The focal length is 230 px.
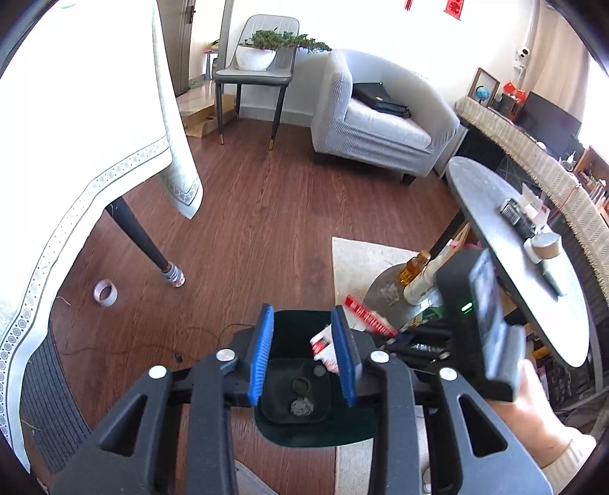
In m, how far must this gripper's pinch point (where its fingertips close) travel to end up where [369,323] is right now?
0.147

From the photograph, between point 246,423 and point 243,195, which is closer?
point 246,423

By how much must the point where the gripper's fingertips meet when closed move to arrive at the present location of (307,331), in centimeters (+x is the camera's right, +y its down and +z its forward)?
(1.0, 12.3, 32.0)

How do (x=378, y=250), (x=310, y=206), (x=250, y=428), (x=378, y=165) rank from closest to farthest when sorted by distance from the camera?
(x=250, y=428)
(x=378, y=250)
(x=310, y=206)
(x=378, y=165)

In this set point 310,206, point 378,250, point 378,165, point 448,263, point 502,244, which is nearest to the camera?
point 448,263

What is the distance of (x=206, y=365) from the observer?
74 mm

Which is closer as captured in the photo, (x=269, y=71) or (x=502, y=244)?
(x=502, y=244)

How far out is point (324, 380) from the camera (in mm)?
559

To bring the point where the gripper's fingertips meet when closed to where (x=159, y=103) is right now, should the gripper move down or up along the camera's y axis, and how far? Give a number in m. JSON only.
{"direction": "up", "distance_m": 0.250}

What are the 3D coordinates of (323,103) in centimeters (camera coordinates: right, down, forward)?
(9.9, -70.5, 94.5)

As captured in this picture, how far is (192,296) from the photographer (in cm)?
64.3

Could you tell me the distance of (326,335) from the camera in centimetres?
25.5

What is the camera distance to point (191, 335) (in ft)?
1.870

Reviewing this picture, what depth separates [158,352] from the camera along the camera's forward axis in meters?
0.514

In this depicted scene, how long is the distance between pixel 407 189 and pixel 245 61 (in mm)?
1194

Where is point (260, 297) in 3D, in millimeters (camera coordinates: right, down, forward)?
(-125, 135, 691)

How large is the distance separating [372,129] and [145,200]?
3.546 ft

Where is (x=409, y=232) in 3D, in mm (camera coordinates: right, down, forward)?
(507, -96, 1022)

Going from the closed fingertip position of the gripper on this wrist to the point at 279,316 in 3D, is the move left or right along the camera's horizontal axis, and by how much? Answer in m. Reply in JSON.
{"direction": "left", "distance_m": 0.037}

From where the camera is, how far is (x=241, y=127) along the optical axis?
4.574ft

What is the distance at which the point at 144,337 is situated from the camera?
52.5cm

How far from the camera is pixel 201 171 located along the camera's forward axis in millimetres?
1021

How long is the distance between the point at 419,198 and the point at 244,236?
102.7 cm

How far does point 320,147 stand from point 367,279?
69.4cm

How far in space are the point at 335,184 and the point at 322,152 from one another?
7.05 inches

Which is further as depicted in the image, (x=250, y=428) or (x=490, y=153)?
(x=490, y=153)

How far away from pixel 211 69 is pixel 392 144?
2.883 meters
